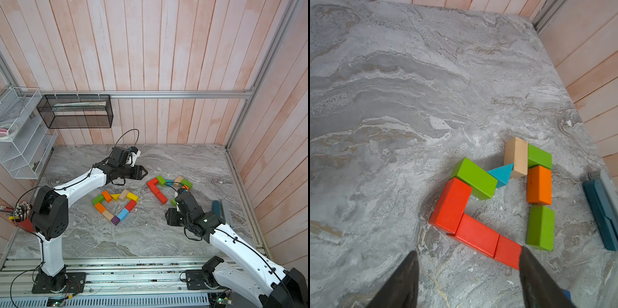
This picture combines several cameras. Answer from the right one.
[INFO] the blue wedge seen at (x=501, y=173) left/right of gripper: right
[INFO] the blue wedge seen at (x=501, y=173) forward offset from the fingertips along the tool axis: 0.162 m
[INFO] range to the green brick seen at (x=474, y=177) from gripper tips: 0.144 m
